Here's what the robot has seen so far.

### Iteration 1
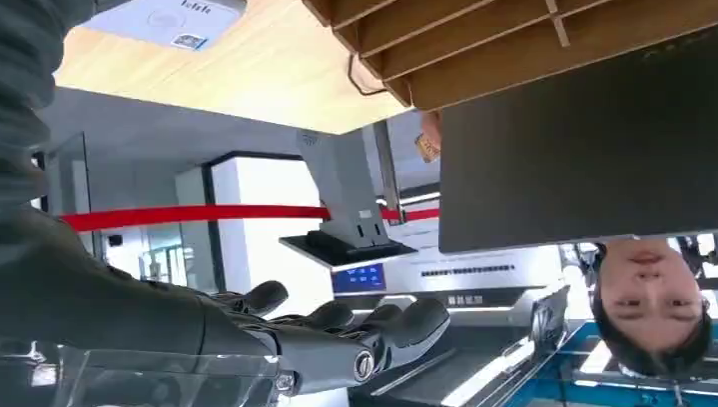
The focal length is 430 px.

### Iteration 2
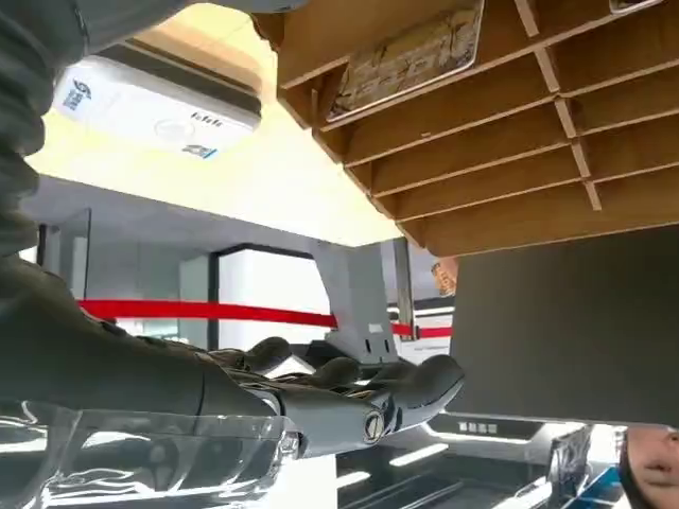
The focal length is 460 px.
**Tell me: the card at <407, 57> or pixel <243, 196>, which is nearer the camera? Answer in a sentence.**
That's the card at <407, 57>.

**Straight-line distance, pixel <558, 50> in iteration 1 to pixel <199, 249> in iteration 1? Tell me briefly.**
Roughly 402.9 cm.

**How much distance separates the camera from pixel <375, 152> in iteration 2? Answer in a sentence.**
I'd estimate 22.8 cm.

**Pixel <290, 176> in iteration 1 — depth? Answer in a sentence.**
It's 381.0 cm away.

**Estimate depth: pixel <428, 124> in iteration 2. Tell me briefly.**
21.3 cm or so.

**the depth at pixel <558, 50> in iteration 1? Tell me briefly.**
Maybe 25.0 cm.

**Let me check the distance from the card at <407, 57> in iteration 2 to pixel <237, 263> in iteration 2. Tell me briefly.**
Looks like 368.1 cm.

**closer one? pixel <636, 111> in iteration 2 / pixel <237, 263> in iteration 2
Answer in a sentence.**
It's pixel <636, 111> in iteration 2.

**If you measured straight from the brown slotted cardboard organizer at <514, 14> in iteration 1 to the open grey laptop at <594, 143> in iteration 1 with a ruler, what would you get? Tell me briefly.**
approx 11.8 cm

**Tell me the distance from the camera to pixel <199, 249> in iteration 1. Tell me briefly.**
391.6 cm from the camera.

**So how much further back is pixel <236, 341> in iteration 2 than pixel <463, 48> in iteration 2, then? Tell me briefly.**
Roughly 371.5 cm farther from the camera.

